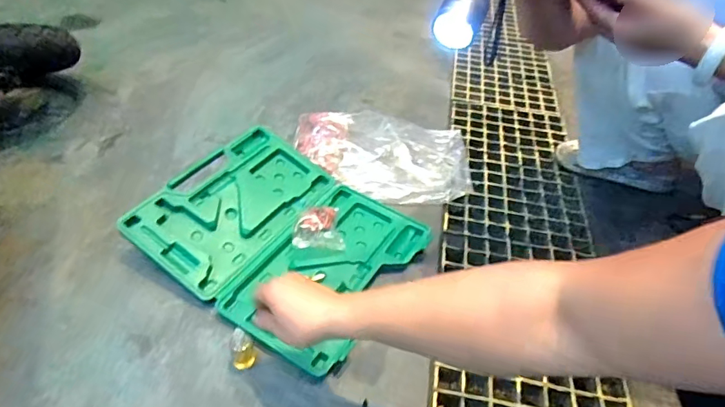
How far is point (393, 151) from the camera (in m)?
0.959
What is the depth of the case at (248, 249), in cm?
78.0
